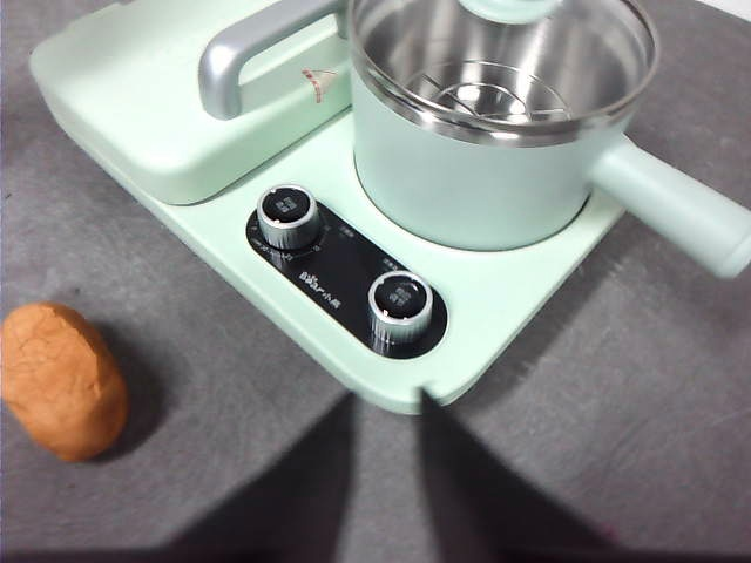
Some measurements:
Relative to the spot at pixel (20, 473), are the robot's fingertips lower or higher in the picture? higher
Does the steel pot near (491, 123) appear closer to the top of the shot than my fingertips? yes
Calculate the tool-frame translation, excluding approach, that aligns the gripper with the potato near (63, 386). 16.0 centimeters to the left, 7.3 centimeters down
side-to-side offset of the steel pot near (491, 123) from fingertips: 4.6 centimeters to the right
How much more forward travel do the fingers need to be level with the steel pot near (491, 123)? roughly 13.9 centimeters
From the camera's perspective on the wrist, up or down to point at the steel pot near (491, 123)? up
